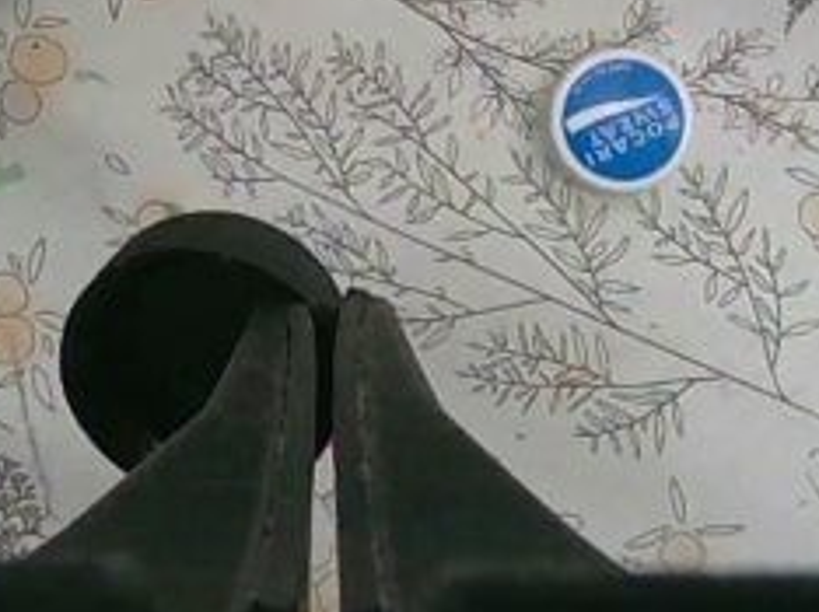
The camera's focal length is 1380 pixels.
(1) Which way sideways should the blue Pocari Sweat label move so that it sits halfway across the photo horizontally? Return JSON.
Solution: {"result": "left"}
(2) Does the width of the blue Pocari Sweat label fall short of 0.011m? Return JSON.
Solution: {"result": false}
